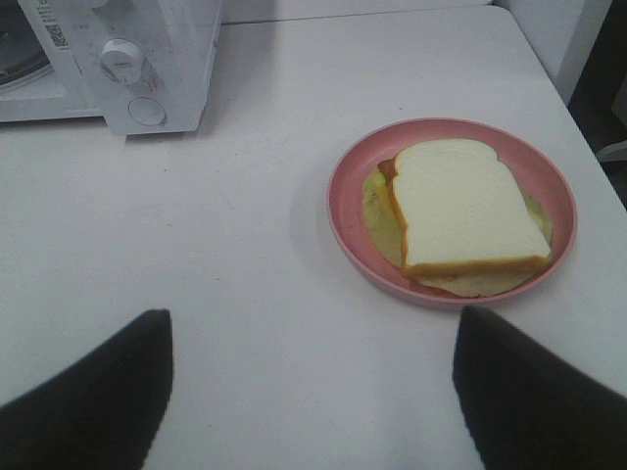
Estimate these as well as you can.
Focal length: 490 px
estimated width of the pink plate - 202 mm
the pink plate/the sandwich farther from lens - The pink plate
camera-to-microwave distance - 436 mm
